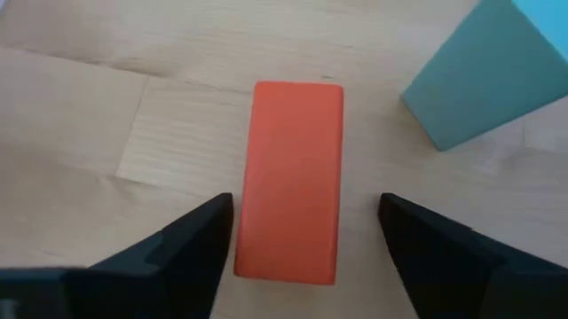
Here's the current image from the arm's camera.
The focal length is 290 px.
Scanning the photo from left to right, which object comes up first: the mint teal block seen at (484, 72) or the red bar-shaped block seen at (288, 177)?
the red bar-shaped block

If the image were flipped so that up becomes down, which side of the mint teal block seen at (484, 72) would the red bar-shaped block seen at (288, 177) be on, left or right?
left

